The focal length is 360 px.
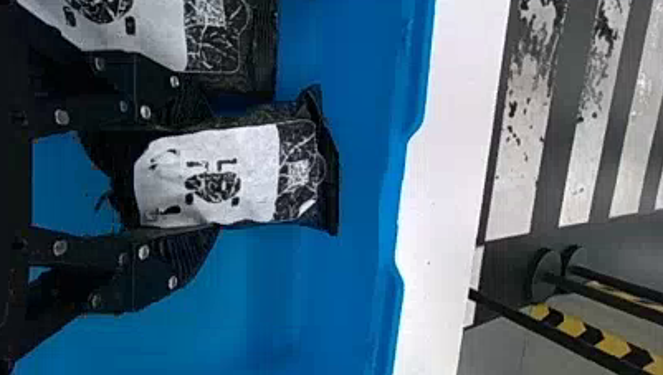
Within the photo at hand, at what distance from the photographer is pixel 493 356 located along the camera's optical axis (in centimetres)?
196.3

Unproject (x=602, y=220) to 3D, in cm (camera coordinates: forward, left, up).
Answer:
(248.2, -190.0, -23.2)

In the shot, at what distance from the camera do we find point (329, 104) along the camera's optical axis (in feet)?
0.720

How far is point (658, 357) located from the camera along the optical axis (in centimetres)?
168.1

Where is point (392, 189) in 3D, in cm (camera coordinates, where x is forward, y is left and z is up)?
(19.7, -3.3, -0.1)

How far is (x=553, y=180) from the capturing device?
6.516 ft

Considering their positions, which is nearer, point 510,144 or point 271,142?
point 271,142

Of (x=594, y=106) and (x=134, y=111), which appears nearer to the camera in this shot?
(x=134, y=111)

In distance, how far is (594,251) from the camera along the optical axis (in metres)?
2.502

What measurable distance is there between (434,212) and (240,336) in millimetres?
192

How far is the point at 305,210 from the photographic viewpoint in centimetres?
20.7

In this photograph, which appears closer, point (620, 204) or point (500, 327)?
point (500, 327)

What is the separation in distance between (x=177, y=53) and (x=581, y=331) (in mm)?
2408

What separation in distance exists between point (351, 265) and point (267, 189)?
0.231 feet

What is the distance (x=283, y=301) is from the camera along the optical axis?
0.837 ft

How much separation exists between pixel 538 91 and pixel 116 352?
6.573 ft

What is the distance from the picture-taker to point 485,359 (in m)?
1.921

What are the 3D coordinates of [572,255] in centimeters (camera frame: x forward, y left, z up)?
(224.2, -152.4, -42.9)

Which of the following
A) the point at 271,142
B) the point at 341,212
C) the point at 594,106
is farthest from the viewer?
the point at 594,106

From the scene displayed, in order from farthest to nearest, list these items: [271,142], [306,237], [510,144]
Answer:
[510,144] → [306,237] → [271,142]

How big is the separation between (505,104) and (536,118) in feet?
0.945

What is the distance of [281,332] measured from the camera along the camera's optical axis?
25.9cm

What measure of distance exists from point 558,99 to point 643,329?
1.305 m
